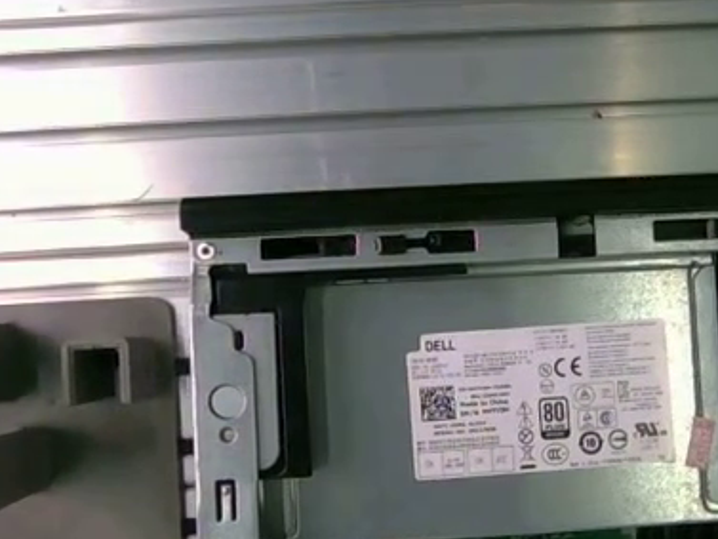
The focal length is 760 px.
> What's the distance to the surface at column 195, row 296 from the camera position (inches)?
8.2
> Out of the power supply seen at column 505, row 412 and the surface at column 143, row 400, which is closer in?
power supply seen at column 505, row 412
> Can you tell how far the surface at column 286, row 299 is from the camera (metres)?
0.210
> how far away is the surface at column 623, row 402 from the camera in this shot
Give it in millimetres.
218
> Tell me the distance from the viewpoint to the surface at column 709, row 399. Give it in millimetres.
218
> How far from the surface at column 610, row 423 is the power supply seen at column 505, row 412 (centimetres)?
3.1
